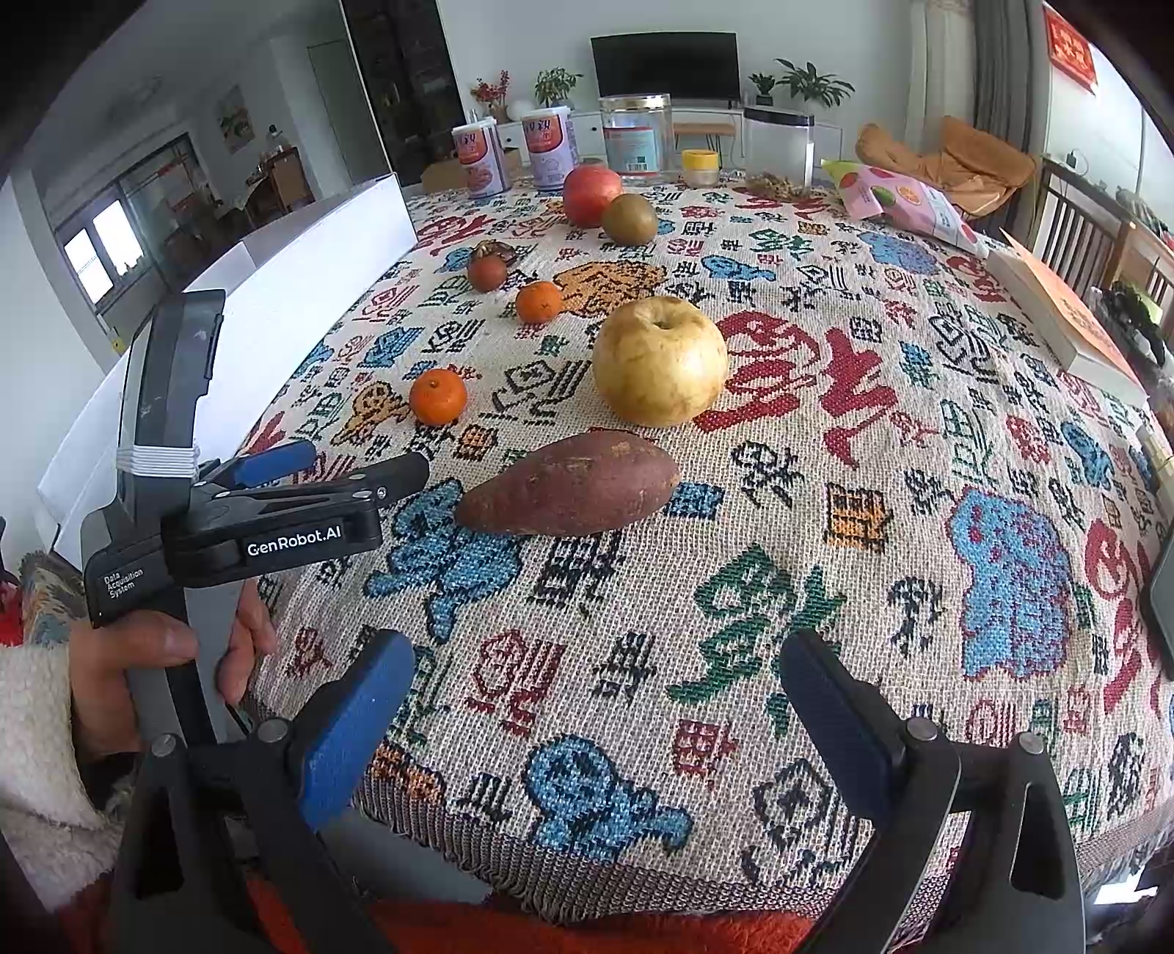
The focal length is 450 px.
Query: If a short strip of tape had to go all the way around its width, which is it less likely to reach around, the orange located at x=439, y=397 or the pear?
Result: The pear
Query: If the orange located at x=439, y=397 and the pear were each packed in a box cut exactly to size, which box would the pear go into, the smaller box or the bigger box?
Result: The bigger box
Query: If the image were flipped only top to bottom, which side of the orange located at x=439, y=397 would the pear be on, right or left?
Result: Right
